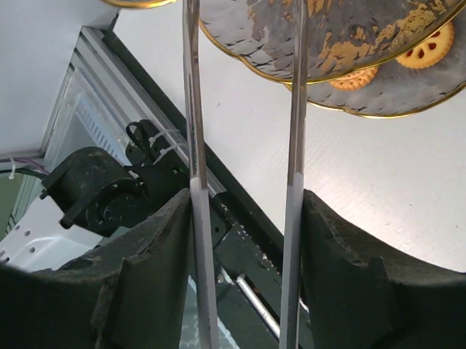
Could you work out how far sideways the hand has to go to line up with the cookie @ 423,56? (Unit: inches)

That's 5 in right.

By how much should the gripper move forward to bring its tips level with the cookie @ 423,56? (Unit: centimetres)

Approximately 15 cm.

